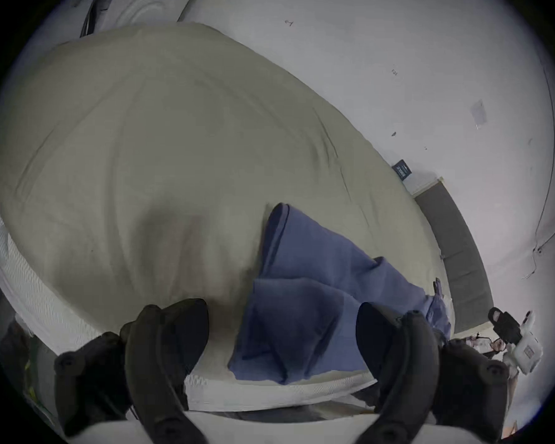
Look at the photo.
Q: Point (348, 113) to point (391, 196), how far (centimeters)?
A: I'd say 71.7 cm.
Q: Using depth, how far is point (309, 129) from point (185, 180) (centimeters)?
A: Approximately 29.4 cm.
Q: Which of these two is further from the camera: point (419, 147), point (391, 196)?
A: Point (419, 147).
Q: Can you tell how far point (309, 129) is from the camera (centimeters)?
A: I'd estimate 33.2 cm.
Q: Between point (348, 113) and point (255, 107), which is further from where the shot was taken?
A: Looks like point (348, 113).
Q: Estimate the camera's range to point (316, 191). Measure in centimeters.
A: That's 22.9 cm.
